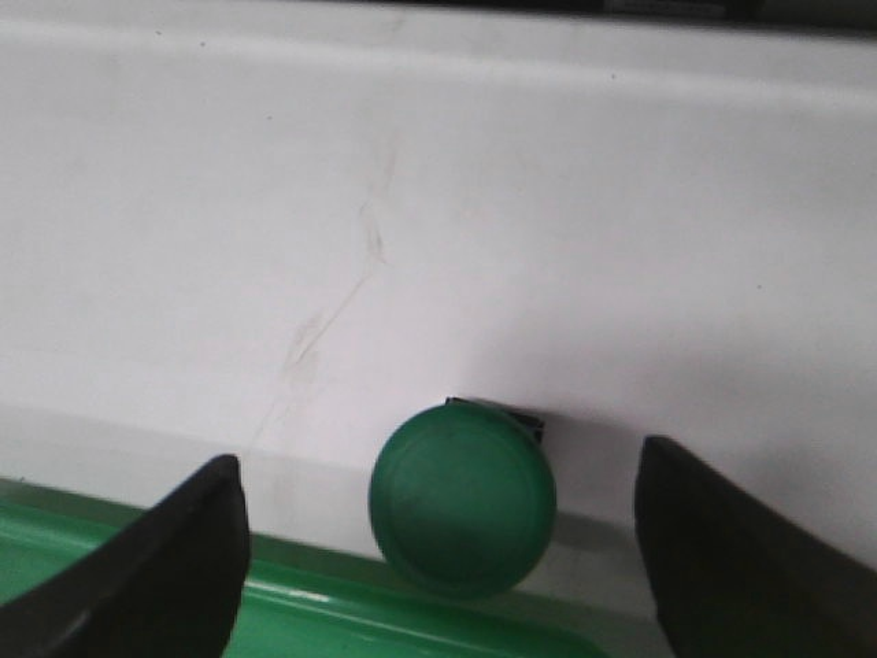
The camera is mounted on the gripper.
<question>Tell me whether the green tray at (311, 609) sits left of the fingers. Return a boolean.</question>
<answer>True</answer>
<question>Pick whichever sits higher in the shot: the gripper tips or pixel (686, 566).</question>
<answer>The gripper tips</answer>
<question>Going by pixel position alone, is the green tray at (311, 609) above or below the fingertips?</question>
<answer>Below</answer>
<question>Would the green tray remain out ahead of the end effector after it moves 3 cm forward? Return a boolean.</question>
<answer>True</answer>
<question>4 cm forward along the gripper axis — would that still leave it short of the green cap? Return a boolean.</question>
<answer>False</answer>
